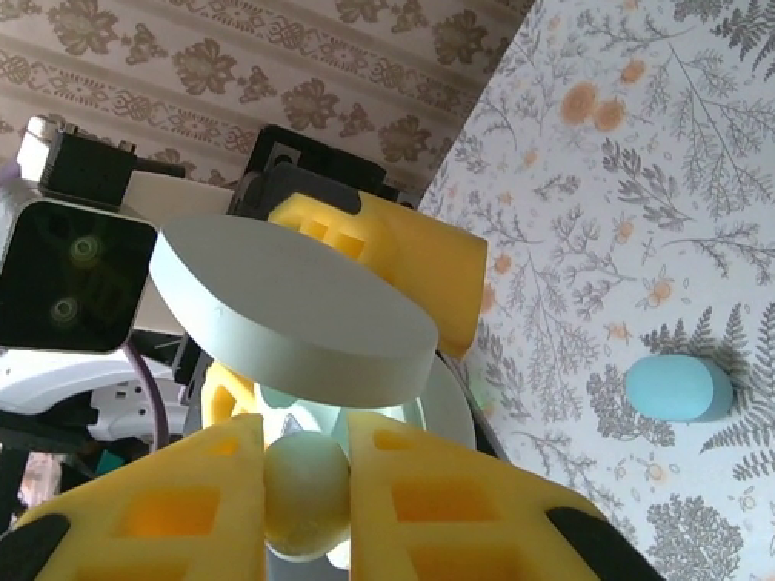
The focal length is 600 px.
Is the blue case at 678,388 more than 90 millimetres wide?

No

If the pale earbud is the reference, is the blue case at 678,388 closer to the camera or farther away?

Farther

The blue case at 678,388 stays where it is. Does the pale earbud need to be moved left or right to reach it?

Right

